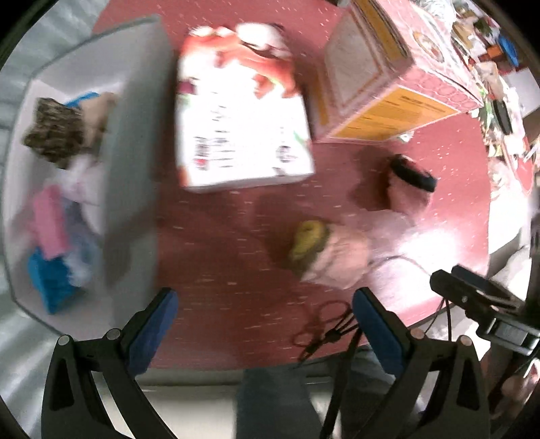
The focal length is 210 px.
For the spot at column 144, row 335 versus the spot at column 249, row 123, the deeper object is the spot at column 249, row 123.
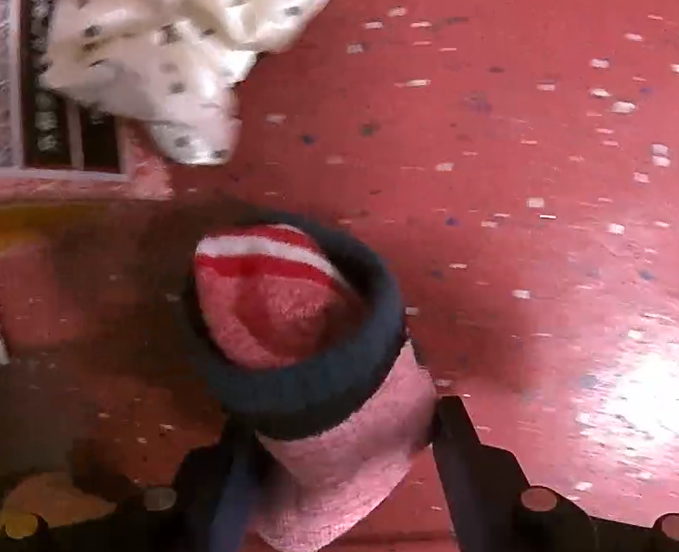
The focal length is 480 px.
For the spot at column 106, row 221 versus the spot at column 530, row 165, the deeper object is the spot at column 106, row 221.
